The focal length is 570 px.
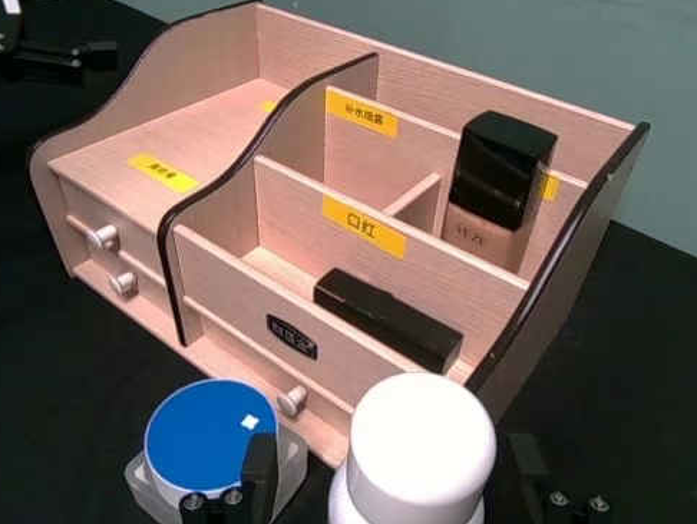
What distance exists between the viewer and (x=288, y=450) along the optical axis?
24.8 centimetres

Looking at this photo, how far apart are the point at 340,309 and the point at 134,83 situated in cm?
19.7

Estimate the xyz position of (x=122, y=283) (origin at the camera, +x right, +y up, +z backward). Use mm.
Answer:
(-134, -13, -339)

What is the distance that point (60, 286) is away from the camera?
1.199 ft

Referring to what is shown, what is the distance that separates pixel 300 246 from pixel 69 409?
0.486ft

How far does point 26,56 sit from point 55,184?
0.089m

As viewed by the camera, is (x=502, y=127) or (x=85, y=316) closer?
(x=502, y=127)

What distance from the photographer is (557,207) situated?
0.268 metres

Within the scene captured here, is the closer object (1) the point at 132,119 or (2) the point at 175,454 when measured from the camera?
(2) the point at 175,454

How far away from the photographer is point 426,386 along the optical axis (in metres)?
0.140

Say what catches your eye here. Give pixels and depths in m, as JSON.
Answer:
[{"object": "blue lid", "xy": [210, 432], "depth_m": 0.230}, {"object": "white cap", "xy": [419, 467], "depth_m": 0.126}]

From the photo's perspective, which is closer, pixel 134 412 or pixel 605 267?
pixel 134 412

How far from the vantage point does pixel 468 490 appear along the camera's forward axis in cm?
12.4

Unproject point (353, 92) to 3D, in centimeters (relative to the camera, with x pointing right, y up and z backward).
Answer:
(0.3, 10.4, -34.9)

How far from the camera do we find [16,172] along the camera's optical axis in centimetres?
46.5

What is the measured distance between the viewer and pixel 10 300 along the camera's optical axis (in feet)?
1.163

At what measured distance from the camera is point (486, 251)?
0.891 ft

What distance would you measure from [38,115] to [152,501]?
446 millimetres
